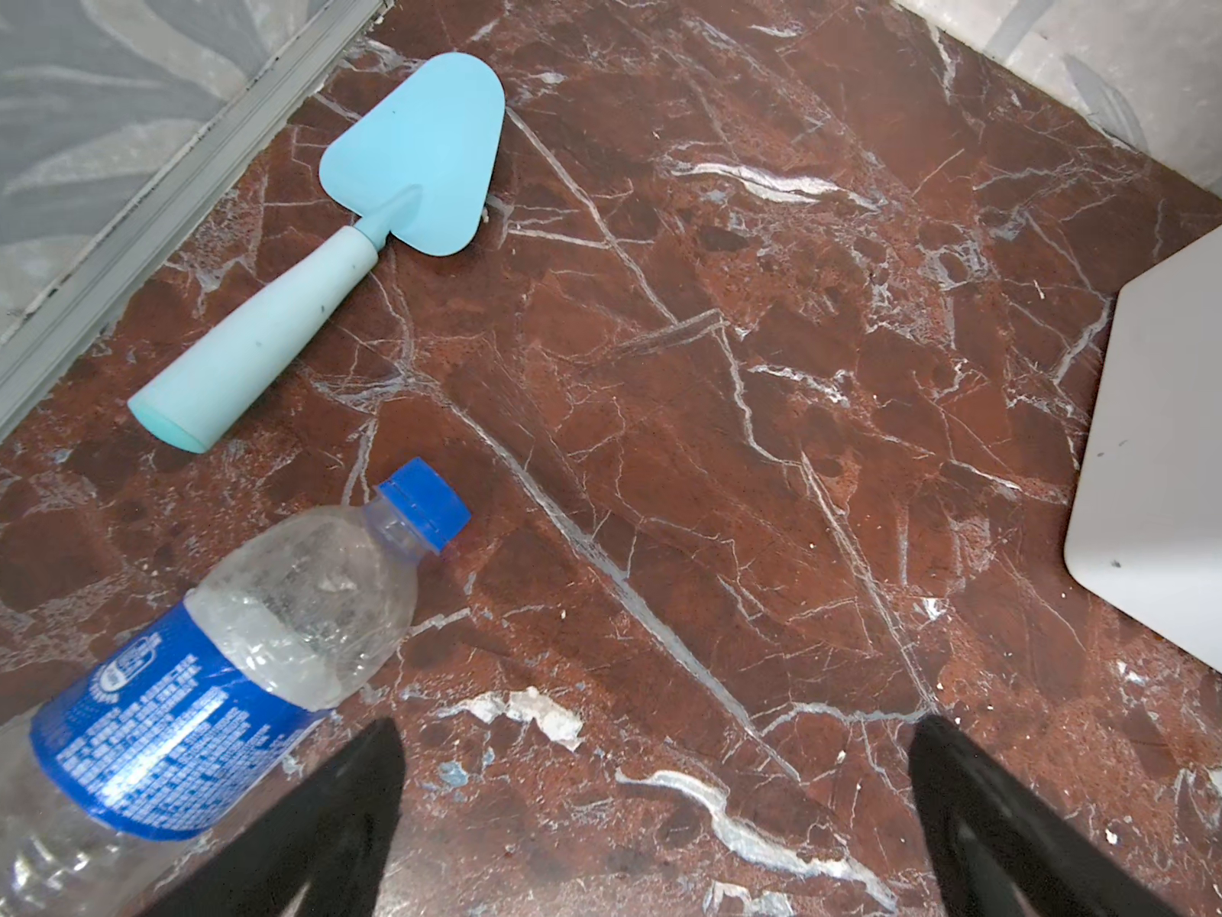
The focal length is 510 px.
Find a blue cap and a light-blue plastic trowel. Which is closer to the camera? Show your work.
Blue cap: at (424, 498), depth ≈ 17.9 cm
Light-blue plastic trowel: at (408, 166), depth ≈ 23.5 cm
Comparison: 17.9 < 23.5
Closer to the camera: blue cap
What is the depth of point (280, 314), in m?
0.20
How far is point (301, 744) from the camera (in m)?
0.18
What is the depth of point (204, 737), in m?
0.14
